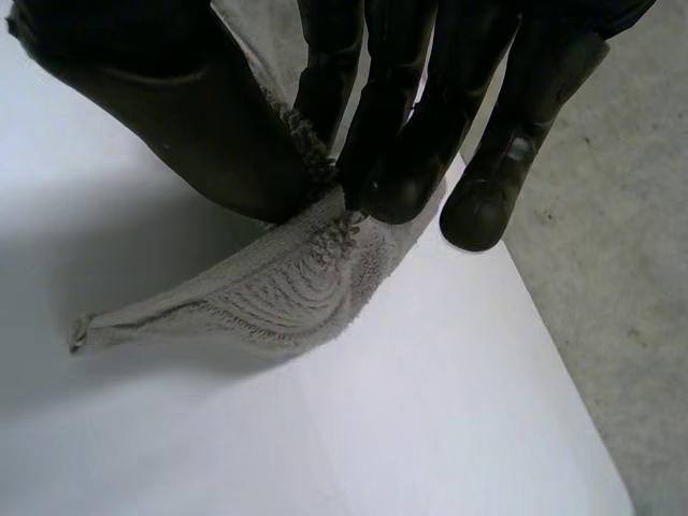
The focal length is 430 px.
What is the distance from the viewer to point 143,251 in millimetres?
184

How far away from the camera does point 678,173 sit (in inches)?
21.58

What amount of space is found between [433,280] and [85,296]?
12.16 inches

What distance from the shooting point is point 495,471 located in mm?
338

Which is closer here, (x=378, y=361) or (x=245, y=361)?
(x=245, y=361)

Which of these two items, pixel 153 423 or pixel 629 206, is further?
pixel 629 206

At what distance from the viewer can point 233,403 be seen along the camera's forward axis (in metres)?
0.187

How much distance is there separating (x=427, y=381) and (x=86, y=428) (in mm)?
234

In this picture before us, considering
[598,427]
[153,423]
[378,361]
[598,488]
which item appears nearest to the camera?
[153,423]

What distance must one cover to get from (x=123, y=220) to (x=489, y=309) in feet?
1.374

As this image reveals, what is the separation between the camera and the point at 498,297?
53.8 centimetres

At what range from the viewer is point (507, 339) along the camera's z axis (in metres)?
0.500

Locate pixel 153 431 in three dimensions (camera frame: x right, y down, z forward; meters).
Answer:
(-0.070, 0.066, 0.157)

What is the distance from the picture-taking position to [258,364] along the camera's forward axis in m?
0.206

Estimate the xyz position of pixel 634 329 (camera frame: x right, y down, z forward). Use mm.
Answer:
(419, 107, 597)

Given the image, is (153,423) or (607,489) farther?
(607,489)

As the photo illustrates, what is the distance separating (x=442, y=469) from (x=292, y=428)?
13.6 centimetres

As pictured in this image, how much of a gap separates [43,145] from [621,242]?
66.9 centimetres

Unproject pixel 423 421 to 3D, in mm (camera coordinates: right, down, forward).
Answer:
(57, 115, 291)

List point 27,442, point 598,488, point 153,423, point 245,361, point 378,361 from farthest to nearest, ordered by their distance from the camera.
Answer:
point 598,488 → point 378,361 → point 245,361 → point 153,423 → point 27,442

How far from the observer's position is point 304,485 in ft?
0.644

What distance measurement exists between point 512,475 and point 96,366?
34.6 cm

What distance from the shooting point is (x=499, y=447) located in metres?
0.360
